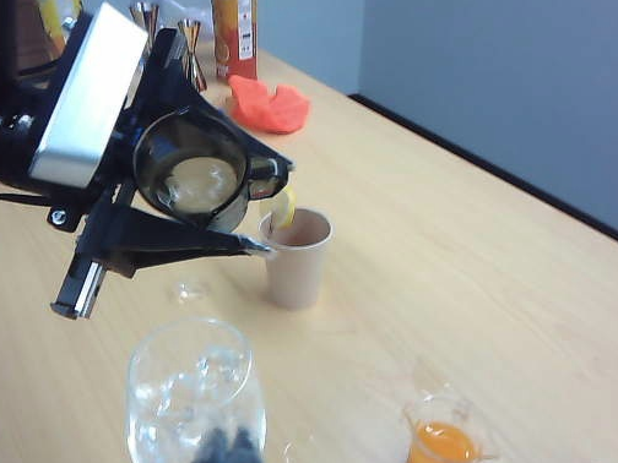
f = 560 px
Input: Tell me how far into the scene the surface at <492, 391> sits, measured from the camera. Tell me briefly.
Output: Estimated at 52.8 centimetres.
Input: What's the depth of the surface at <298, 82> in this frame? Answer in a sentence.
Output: The depth is 112.8 centimetres.
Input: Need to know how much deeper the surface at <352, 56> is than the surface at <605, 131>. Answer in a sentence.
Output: I'd say 88.8 centimetres.
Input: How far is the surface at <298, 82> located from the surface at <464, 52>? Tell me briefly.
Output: approx 133.4 centimetres
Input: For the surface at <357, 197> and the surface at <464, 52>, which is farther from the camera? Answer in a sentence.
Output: The surface at <464, 52> is further away.
